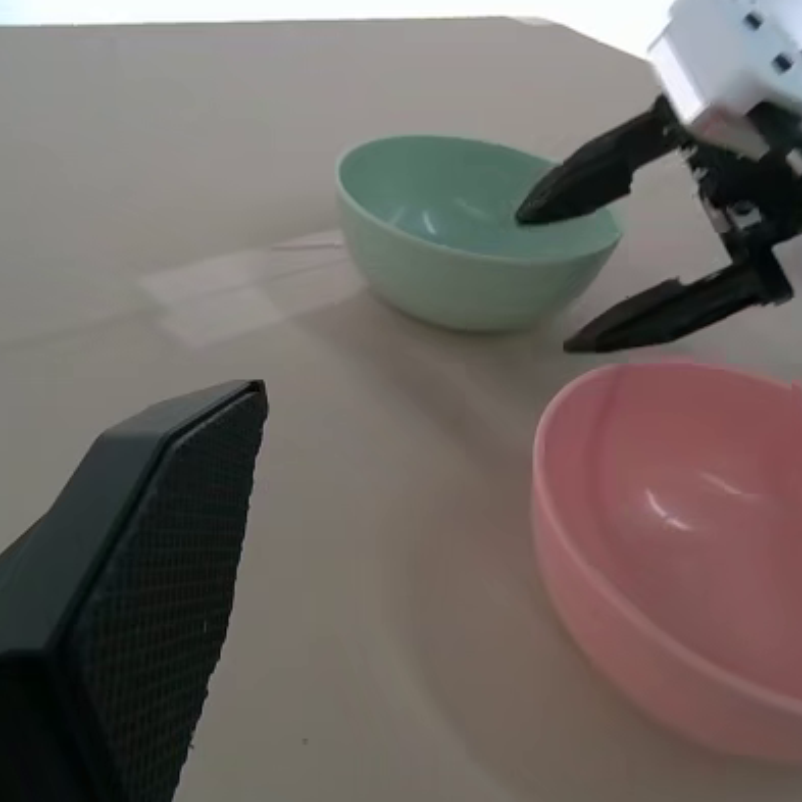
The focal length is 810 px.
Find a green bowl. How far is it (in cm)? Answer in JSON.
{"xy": [478, 229], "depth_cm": 40.4}
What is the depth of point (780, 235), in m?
0.275
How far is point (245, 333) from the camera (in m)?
0.331
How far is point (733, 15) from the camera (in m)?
0.243
